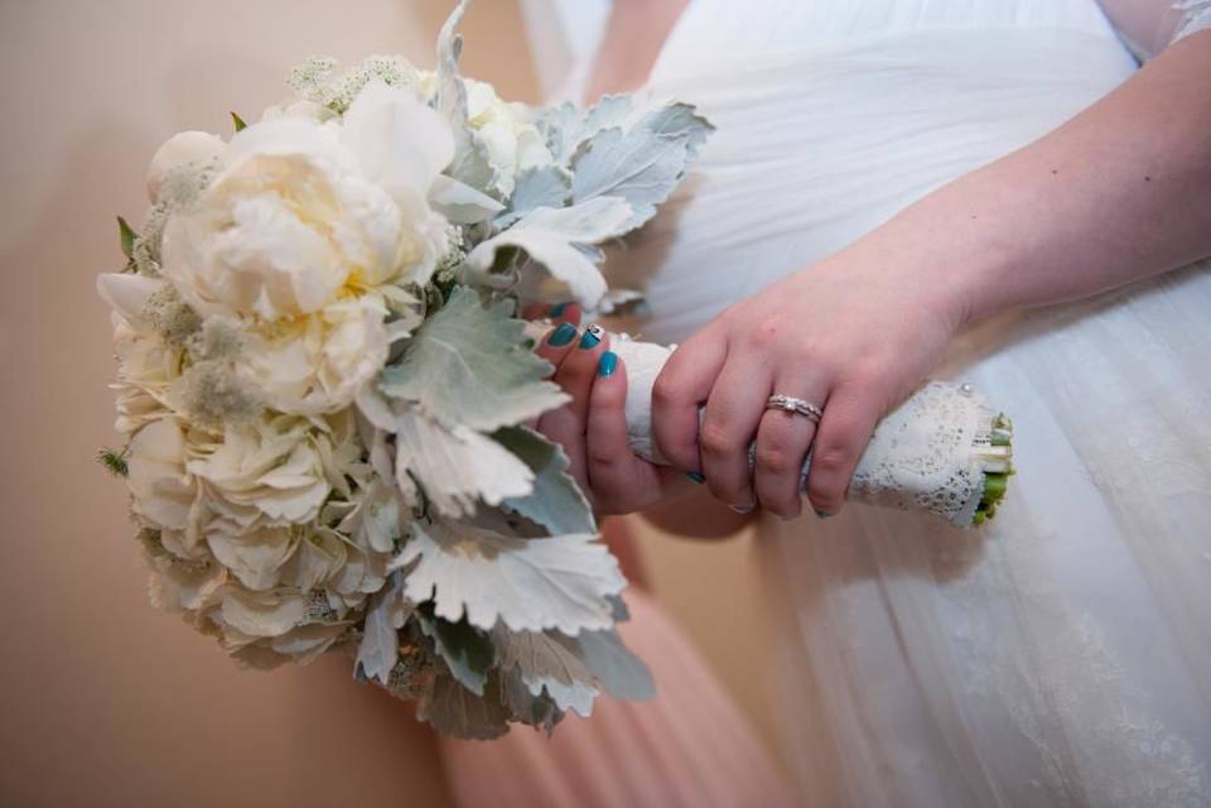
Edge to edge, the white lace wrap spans 49 millimeters.
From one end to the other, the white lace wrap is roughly 148 millimeters.
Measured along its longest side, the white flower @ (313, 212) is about 104 millimeters.
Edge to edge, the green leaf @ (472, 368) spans 57 millimeters.
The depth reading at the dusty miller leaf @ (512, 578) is 409 millimeters.
